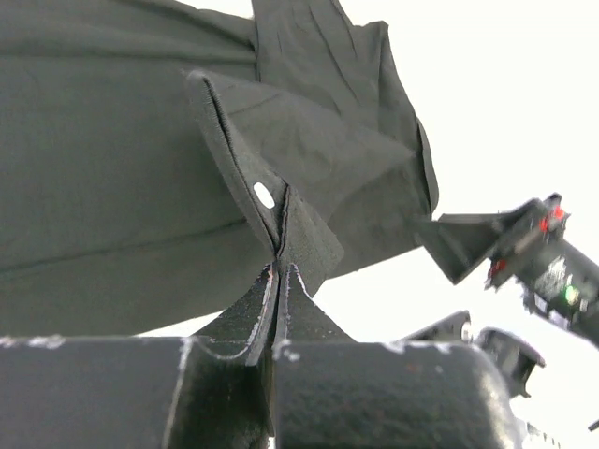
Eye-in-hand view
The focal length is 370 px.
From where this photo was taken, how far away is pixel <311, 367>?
3.1 centimeters or so.
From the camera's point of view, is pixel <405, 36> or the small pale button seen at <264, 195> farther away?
Pixel <405, 36> is more distant.
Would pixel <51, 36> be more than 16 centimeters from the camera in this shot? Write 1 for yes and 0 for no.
1
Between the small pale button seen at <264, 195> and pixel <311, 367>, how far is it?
Close to 12.9 centimeters.
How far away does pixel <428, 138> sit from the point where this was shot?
Maybe 57.1 centimeters.
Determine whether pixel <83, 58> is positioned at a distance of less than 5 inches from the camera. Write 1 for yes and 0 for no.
0
